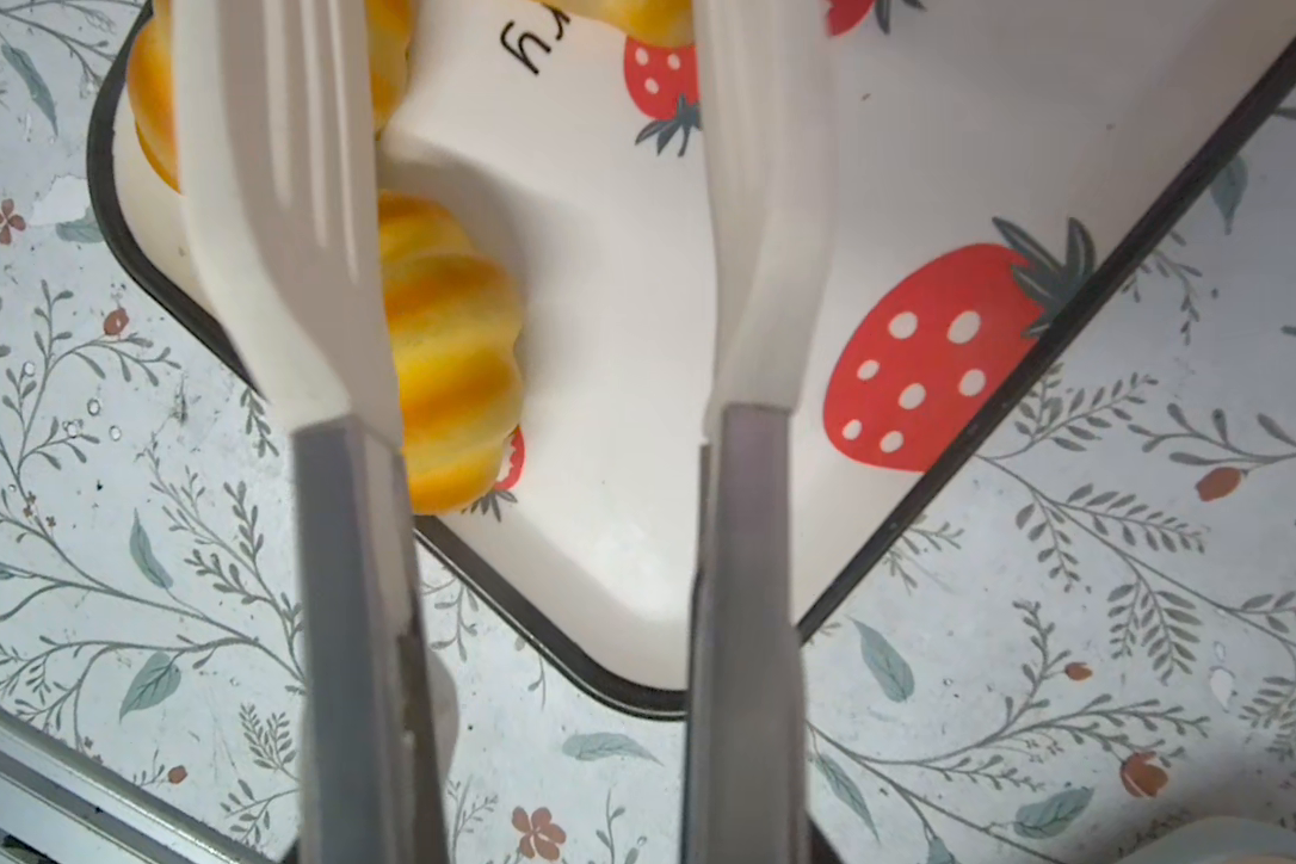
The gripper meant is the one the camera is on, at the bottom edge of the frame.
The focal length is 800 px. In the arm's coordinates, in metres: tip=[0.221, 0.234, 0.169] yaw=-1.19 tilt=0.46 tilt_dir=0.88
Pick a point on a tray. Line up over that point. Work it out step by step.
Tray: pixel (1097, 68)
Where the gripper would land: (567, 831)
Gap right in the picture ≈ 0.106 m
Gap up in the picture ≈ 0.119 m
Picture right, in the arm's axes = (cos(yaw), sin(yaw)) = (cos(-1.19), sin(-1.19)) = (0.372, -0.928)
Picture up, in the arm's axes = (-sin(yaw), cos(yaw)) = (0.928, 0.372)
Move = gap right * picture right + gap up * picture up = 0.106 * (0.372, -0.928) + 0.119 * (0.928, 0.372) = (0.150, -0.054) m
Goal = tip + move = (0.221, 0.234) + (0.150, -0.054) = (0.371, 0.180) m
Length of the move = sqrt(0.150^2 + (-0.054)^2) = 0.159 m
Lined up before the move (within 0.02 m)? 0.159 >= 0.02, so no
